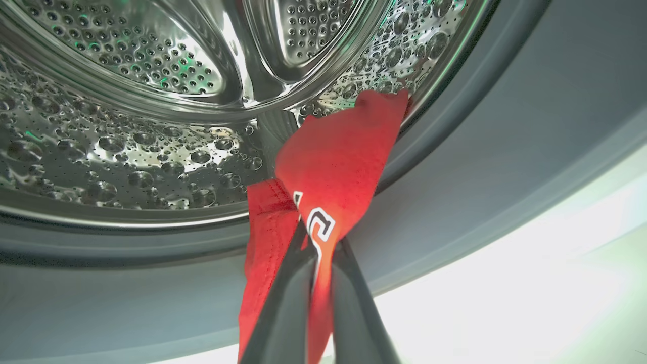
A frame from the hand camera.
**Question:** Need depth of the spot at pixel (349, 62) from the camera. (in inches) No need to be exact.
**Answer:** 14 inches, roughly.

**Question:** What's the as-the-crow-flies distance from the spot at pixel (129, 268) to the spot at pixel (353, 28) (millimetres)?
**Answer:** Around 384 millimetres.

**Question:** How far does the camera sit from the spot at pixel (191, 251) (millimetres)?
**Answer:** I'd say 178 millimetres.

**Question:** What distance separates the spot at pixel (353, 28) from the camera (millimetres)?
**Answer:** The spot at pixel (353, 28) sits about 349 millimetres away.

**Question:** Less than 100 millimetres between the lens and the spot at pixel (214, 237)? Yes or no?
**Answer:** no

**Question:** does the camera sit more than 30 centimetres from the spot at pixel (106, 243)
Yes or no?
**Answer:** no

